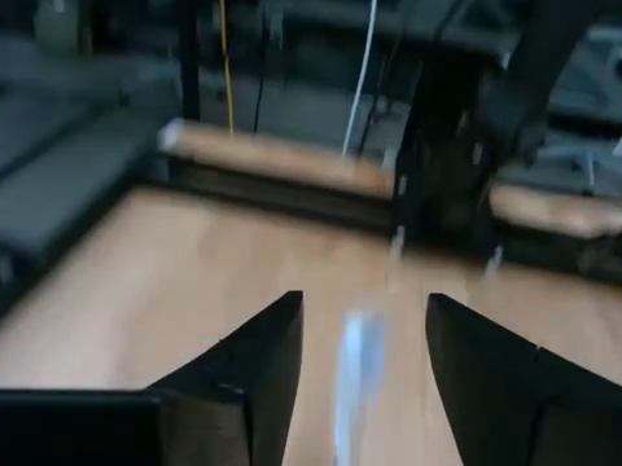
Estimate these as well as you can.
At what distance from the camera does pixel (x=205, y=316) appear?
=> Pixel (x=205, y=316) sits about 36.1 cm away.
At what distance from the camera does pixel (x=556, y=172) appear?
=> Pixel (x=556, y=172) sits about 238.1 cm away.
At what distance from the camera does pixel (x=285, y=418) appear?
=> Pixel (x=285, y=418) sits about 8.4 cm away.
